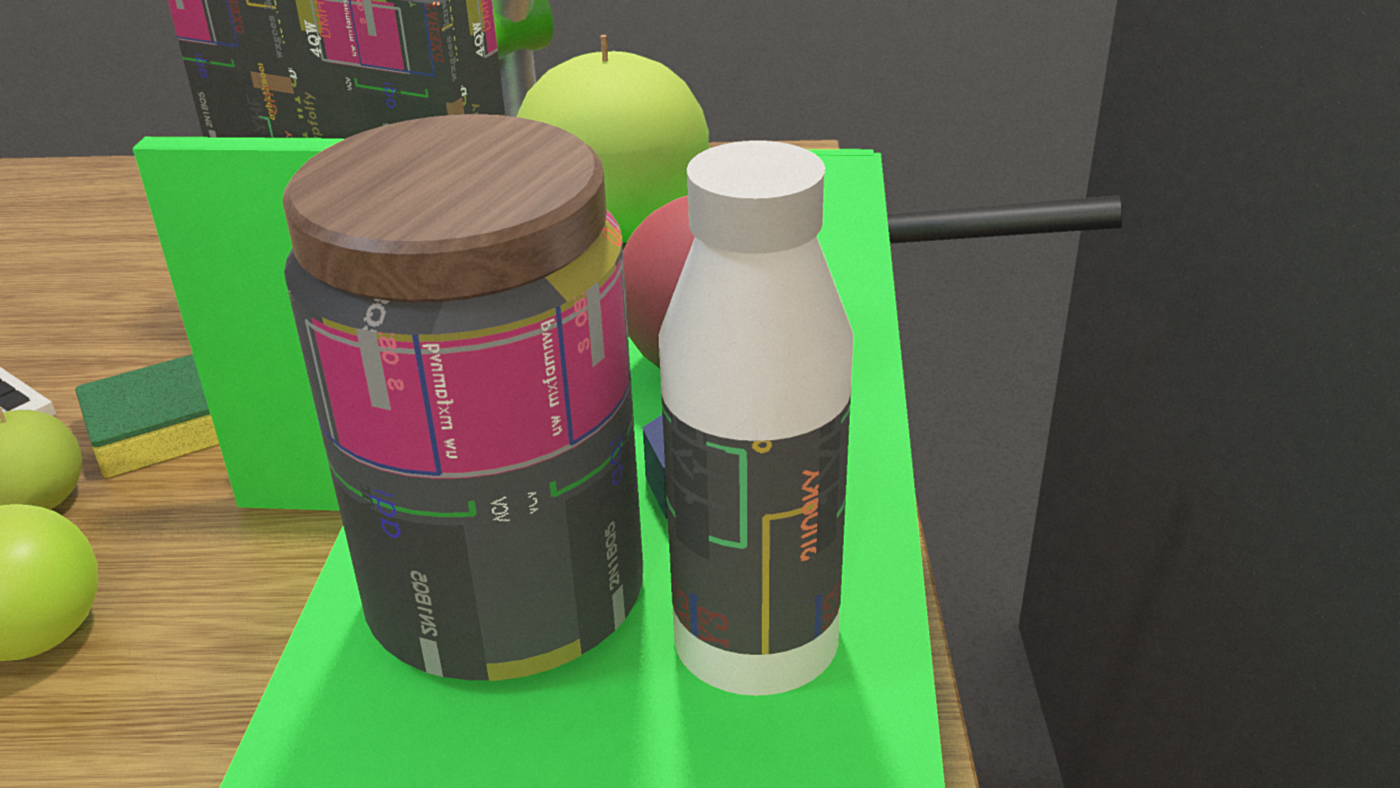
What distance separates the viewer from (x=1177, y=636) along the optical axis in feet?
3.46

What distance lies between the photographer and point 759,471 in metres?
0.30

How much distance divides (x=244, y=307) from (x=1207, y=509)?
711mm

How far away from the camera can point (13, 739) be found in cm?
64.4

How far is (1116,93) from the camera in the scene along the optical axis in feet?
3.89

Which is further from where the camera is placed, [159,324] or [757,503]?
[159,324]

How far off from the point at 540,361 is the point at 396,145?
0.07 m

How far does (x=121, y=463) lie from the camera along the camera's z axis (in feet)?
2.69

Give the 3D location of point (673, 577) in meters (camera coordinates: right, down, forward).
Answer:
(-0.007, 0.048, 0.336)

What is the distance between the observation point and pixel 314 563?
74.9 centimetres

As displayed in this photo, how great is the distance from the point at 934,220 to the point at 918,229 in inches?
0.49

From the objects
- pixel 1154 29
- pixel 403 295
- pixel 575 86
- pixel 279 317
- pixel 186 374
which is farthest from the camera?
pixel 1154 29

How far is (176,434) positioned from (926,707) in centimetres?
63.7

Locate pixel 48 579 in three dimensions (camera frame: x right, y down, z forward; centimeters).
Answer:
(-33.5, 9.5, 65.9)

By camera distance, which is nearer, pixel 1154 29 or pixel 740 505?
pixel 740 505

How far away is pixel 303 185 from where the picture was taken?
11.63 inches

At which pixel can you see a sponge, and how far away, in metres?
[146,416], 0.824 metres

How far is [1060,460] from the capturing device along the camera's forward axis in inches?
55.35
